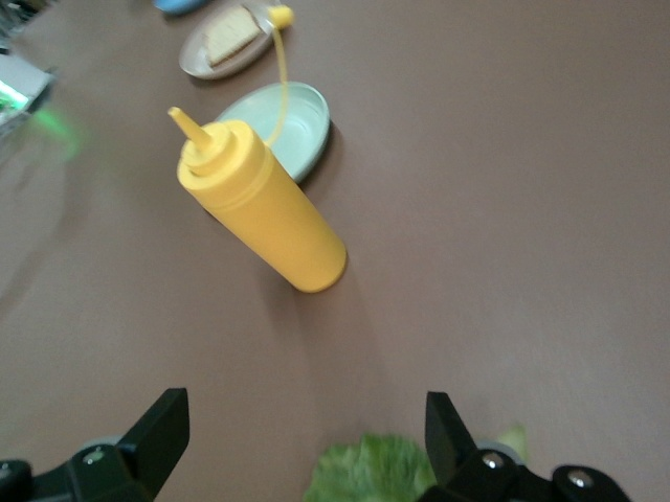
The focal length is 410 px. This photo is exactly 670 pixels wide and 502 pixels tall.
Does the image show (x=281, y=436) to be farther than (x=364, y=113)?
No

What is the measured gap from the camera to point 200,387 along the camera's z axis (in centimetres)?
38.5

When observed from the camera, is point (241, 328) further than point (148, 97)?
No

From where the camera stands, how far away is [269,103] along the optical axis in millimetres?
547

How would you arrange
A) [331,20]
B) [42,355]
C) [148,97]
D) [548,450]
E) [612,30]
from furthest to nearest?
[148,97] → [331,20] → [42,355] → [612,30] → [548,450]

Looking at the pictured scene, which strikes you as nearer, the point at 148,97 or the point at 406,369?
the point at 406,369

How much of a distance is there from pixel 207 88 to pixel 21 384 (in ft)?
1.651

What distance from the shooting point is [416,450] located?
11.15 inches

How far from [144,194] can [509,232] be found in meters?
0.502

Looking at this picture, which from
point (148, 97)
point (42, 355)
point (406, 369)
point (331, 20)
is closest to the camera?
point (406, 369)

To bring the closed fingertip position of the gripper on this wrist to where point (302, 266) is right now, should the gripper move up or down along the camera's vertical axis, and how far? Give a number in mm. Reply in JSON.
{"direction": "up", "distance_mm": 48}

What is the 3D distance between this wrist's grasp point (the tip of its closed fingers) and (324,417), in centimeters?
17.6

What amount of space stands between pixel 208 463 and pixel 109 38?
108.3 cm

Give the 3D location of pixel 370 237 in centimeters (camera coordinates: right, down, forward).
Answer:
(3.1, -1.4, 39.3)

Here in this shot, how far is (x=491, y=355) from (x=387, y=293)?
99mm

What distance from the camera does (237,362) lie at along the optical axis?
383 millimetres

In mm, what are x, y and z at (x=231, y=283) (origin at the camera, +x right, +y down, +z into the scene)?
(-113, 34, 435)

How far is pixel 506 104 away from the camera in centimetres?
40.7

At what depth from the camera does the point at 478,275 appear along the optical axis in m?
0.331

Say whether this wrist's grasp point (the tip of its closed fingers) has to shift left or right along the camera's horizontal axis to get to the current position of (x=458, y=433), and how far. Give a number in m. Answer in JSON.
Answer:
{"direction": "right", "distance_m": 0.046}

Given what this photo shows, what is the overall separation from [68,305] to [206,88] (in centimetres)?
39.9

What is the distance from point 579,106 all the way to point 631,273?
173 mm

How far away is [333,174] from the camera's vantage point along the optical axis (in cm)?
45.5

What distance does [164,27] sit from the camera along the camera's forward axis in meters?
0.892

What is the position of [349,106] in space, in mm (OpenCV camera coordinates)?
(14, -183, 504)

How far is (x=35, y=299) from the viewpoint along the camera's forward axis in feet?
1.874

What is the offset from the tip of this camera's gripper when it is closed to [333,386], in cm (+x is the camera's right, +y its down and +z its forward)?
(0.7, 5.1, 17.0)
